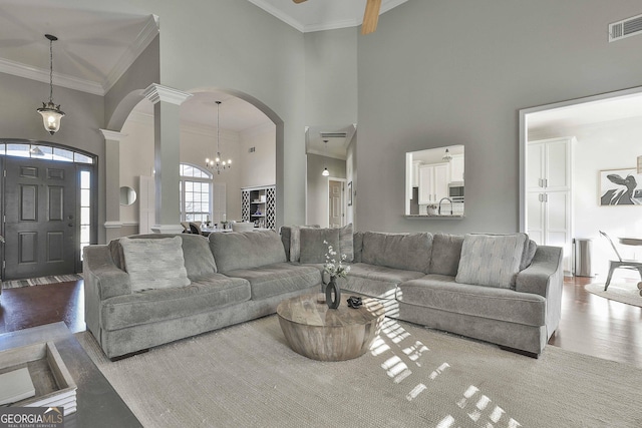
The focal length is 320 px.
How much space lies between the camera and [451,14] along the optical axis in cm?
460

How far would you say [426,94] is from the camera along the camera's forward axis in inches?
192

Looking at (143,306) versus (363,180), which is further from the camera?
(363,180)

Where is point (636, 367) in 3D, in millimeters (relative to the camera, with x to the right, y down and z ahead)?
(2221, 1080, 2252)

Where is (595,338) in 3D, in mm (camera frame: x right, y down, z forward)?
(2395, 1086, 2793)

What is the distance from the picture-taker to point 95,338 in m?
2.72

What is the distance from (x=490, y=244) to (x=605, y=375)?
1.25 metres

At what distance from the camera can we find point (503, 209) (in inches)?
165

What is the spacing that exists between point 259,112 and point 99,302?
6566 millimetres

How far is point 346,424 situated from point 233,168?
8.95m

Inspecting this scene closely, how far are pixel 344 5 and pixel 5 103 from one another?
221 inches

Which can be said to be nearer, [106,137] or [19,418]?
[19,418]

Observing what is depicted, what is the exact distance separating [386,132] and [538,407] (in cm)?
426

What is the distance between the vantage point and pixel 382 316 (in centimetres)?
240

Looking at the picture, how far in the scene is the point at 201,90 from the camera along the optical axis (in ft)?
14.3

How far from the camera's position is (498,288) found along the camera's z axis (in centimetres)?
279

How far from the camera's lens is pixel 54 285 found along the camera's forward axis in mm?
4910

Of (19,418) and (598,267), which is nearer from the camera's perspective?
(19,418)

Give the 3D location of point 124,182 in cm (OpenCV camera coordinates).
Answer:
(-453, -72, 739)

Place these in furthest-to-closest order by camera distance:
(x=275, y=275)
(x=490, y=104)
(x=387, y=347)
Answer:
1. (x=490, y=104)
2. (x=275, y=275)
3. (x=387, y=347)

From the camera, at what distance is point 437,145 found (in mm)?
4770

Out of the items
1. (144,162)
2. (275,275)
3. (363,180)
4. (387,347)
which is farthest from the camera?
(144,162)

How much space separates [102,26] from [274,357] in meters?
4.56
